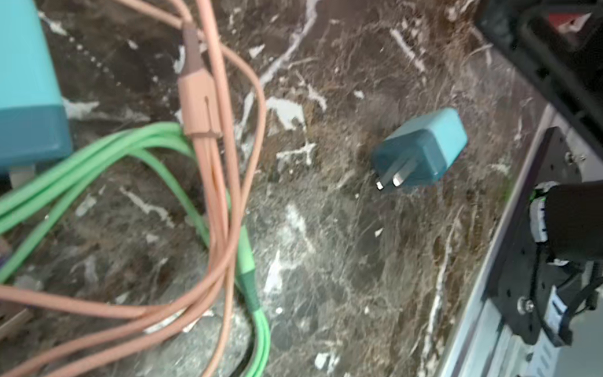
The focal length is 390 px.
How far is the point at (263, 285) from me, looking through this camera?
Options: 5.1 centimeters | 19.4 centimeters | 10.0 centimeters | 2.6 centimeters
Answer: 19.4 centimeters
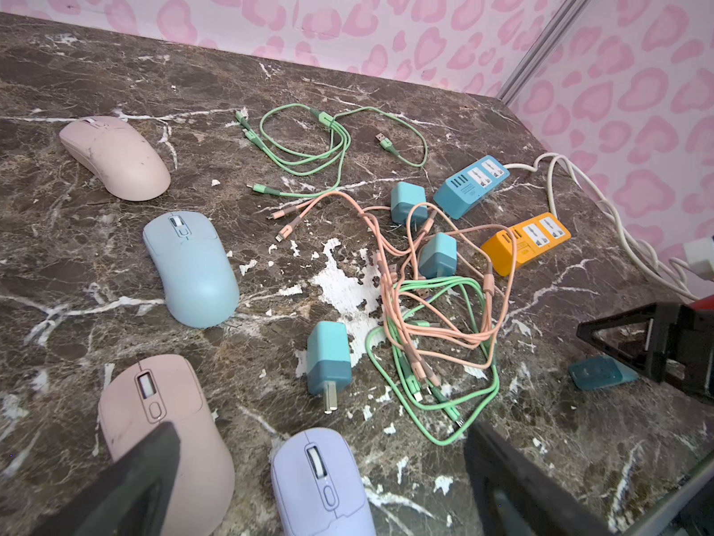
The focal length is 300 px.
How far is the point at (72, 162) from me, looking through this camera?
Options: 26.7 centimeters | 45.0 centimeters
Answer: 26.7 centimeters
